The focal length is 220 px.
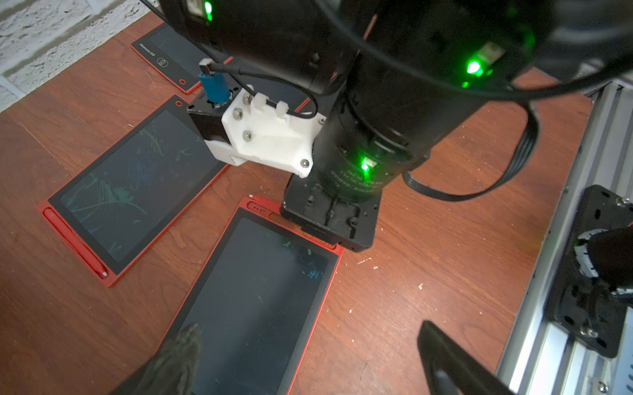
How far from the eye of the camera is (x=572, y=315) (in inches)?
9.49

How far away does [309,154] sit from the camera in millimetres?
148

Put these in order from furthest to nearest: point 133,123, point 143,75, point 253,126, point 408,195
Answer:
1. point 143,75
2. point 133,123
3. point 408,195
4. point 253,126

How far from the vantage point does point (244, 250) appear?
0.864 ft

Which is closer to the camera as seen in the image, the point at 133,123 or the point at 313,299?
the point at 313,299

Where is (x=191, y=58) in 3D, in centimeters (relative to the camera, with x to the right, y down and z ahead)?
(-19.2, -21.5, 35.1)

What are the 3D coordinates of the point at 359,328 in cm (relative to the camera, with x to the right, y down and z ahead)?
(5.2, 12.9, 24.3)

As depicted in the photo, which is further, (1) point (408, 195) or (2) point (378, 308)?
(1) point (408, 195)

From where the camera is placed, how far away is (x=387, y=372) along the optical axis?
23.1 centimetres

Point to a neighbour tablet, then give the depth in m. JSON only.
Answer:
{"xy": [136, 184], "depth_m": 0.284}

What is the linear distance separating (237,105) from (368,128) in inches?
3.36

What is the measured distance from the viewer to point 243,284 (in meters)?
0.252

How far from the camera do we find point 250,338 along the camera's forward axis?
0.776 ft

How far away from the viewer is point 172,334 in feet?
0.776

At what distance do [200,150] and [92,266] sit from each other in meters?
0.175

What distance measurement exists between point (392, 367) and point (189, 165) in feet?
1.081

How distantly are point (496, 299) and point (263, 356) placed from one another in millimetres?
269

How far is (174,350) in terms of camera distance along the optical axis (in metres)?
0.076
